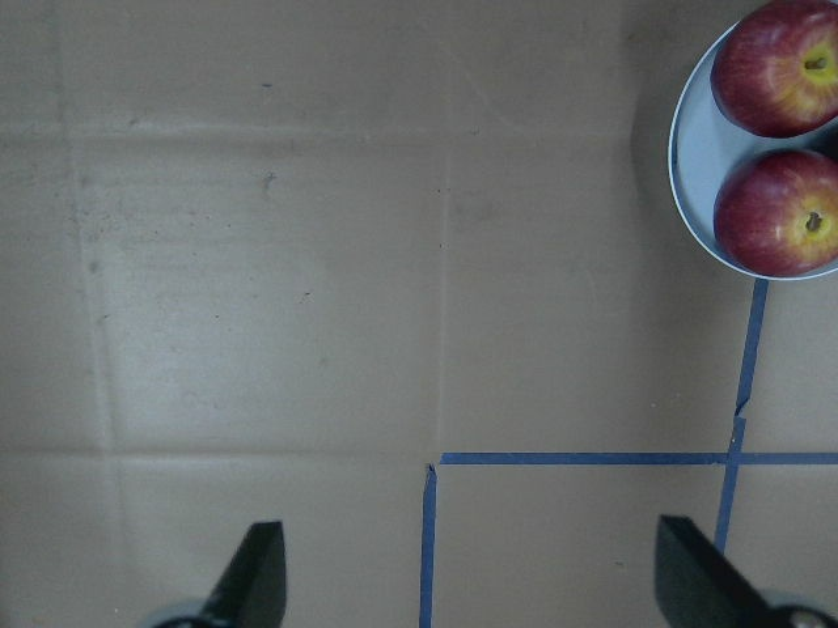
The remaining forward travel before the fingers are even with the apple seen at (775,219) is 21.6 centimeters.
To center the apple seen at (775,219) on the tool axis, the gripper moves 19.8 centimeters to the right and 9.4 centimeters up.
